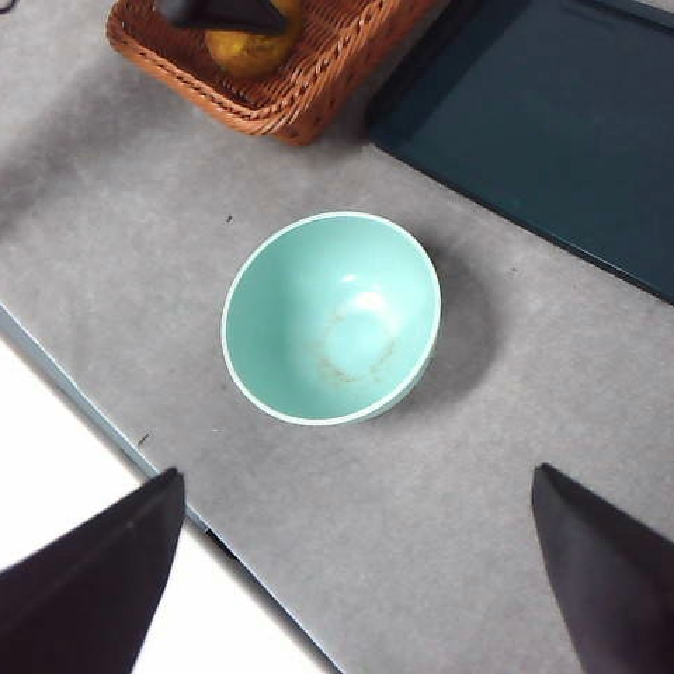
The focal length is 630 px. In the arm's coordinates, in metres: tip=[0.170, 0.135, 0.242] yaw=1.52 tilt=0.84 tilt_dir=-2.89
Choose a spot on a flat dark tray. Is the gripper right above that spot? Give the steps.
Flat dark tray: pixel (598, 139)
Spot straight below the gripper: (494, 571)
Error right in the image ≈ 0.082 m
Error up in the image ≈ 0.240 m
Image right, in the arm's axes = (cos(yaw), sin(yaw)) = (cos(1.52), sin(1.52)) = (0.051, 0.999)
Image up, in the arm's axes = (-sin(yaw), cos(yaw)) = (-0.999, 0.051)
Move = error right × image right + error up × image up = 0.082 × (0.051, 0.999) + 0.240 × (-0.999, 0.051) = (-0.236, 0.094) m
Goal = tip + move = (0.170, 0.135) + (-0.236, 0.094) = (-0.066, 0.229) m
Distance to move = √((-0.236)² + 0.094²) = 0.254 m
Lined up (within 0.02 m)? 0.254 ≥ 0.02, so no
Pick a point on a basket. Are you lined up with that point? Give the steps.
Basket: pixel (304, 83)
Spot straight below the gripper: (494, 571)
Error right in the image ≈ -0.082 m
Error up in the image ≈ 0.269 m
Image right, in the arm's axes = (cos(yaw), sin(yaw)) = (cos(1.52), sin(1.52)) = (0.051, 0.999)
Image up, in the arm's axes = (-sin(yaw), cos(yaw)) = (-0.999, 0.051)
Move = error right × image right + error up × image up = -0.082 × (0.051, 0.999) + 0.269 × (-0.999, 0.051) = (-0.273, -0.068) m
Goal = tip + move = (0.170, 0.135) + (-0.273, -0.068) = (-0.103, 0.067) m
Distance to move = √((-0.273)² + (-0.068)²) = 0.281 m
Lined up (within 0.02 m)? 0.281 ≥ 0.02, so no
